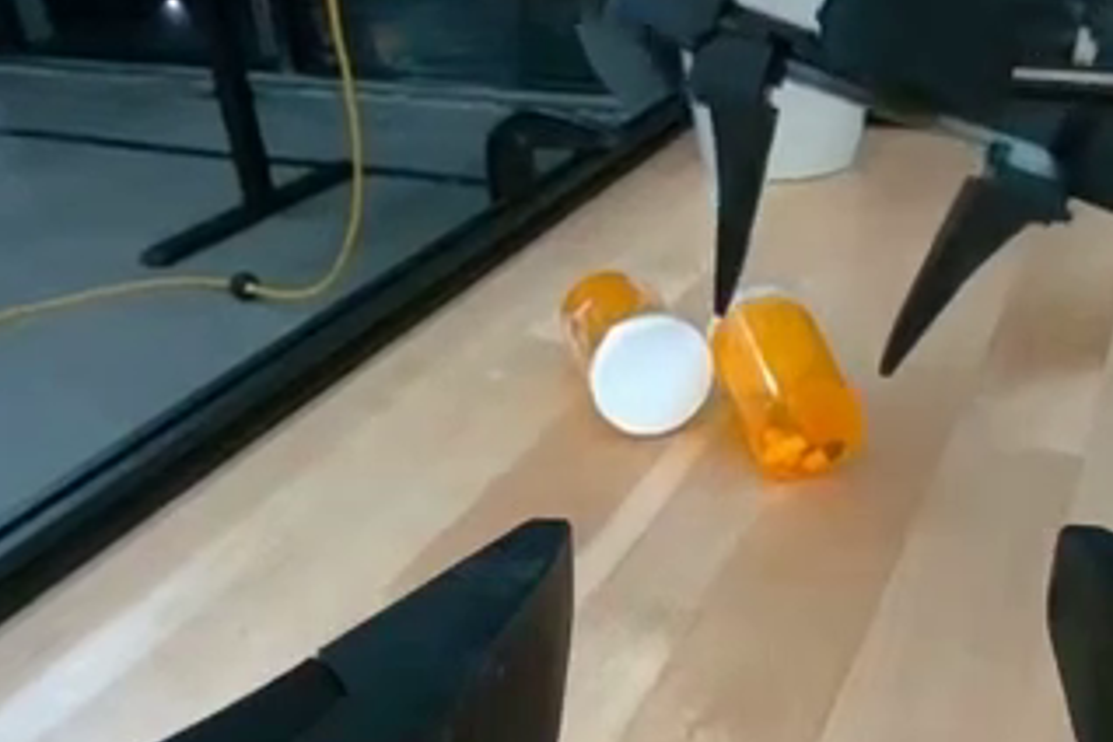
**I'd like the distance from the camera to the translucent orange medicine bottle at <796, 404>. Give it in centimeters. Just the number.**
38.8

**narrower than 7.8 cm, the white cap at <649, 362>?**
yes

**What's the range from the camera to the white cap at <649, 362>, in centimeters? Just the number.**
40.7

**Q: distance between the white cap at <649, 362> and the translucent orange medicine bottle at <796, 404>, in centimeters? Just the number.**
5.7

